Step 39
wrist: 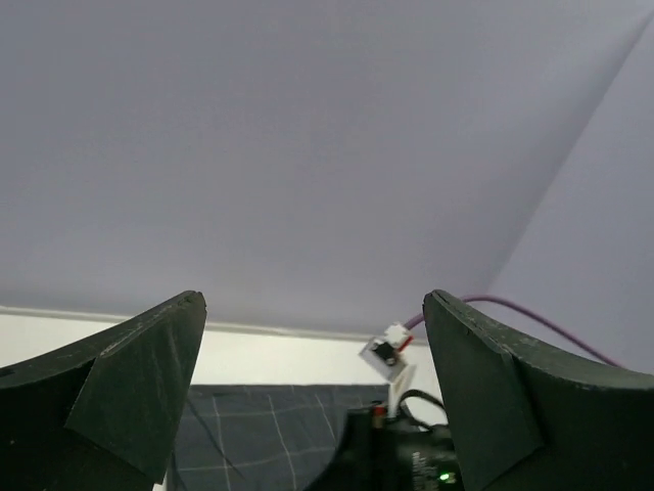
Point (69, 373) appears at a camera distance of 7.3 centimetres.
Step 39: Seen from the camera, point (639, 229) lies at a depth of 80.4 centimetres.
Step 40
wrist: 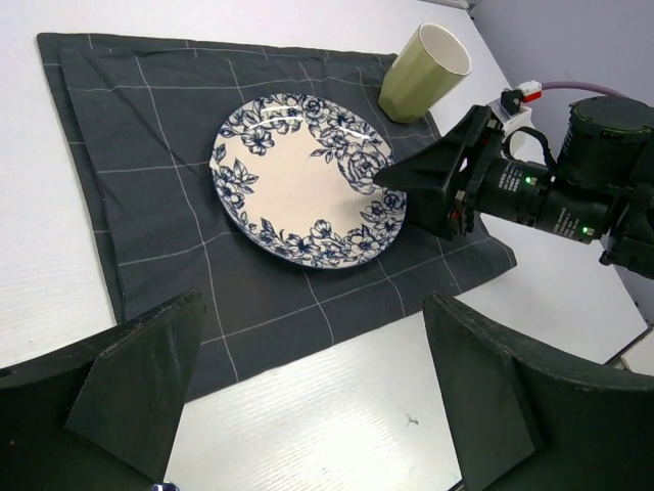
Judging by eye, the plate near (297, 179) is 43.5 centimetres from the camera.
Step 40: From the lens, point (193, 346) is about 13.9 centimetres away.
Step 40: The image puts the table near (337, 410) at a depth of 36.4 centimetres.
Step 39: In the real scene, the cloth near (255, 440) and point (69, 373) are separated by 62.1 centimetres, point to point.
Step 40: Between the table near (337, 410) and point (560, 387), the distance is 32.7 centimetres.
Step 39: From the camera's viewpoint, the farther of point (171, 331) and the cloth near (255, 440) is the cloth near (255, 440).
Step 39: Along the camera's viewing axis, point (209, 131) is 66.3 centimetres out.
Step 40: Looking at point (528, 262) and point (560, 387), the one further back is point (528, 262).
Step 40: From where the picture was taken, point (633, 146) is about 29.6 centimetres away.
